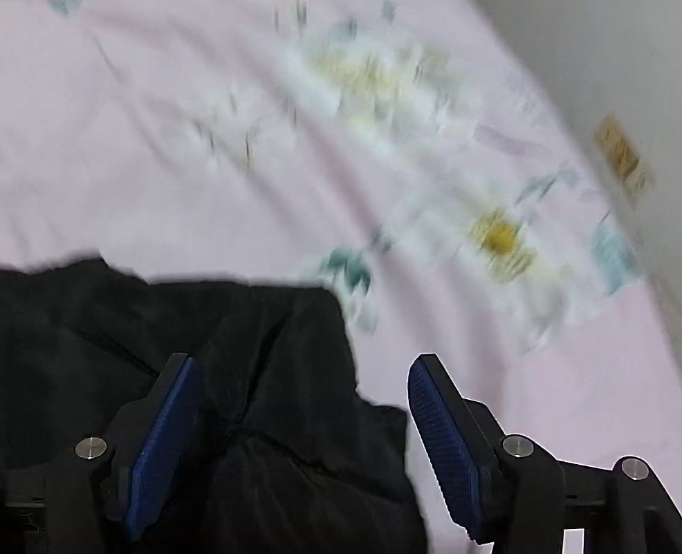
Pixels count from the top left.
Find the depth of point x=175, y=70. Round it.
About 35 cm
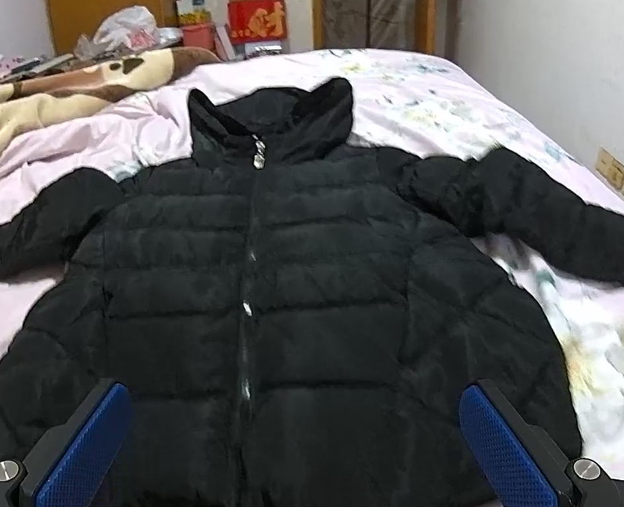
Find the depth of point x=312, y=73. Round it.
About 112 cm
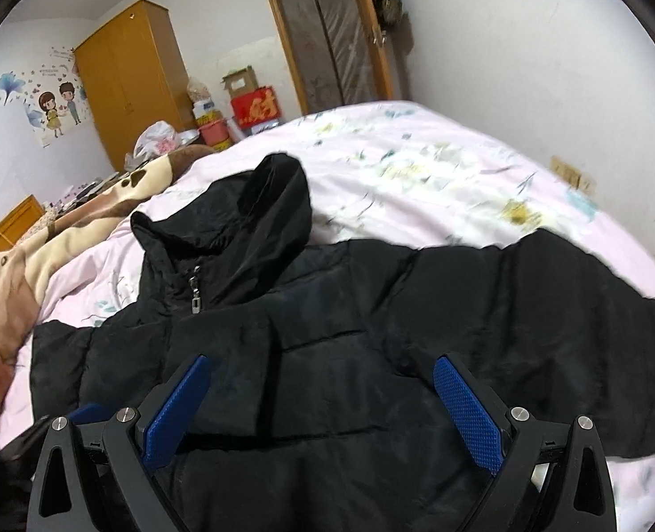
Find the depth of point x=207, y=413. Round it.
About 17 cm
